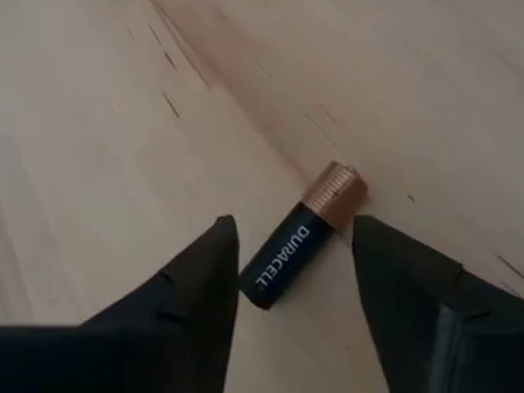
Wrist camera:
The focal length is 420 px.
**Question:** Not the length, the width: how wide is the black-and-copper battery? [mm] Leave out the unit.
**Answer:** 13

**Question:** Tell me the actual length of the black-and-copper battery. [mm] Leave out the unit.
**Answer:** 51

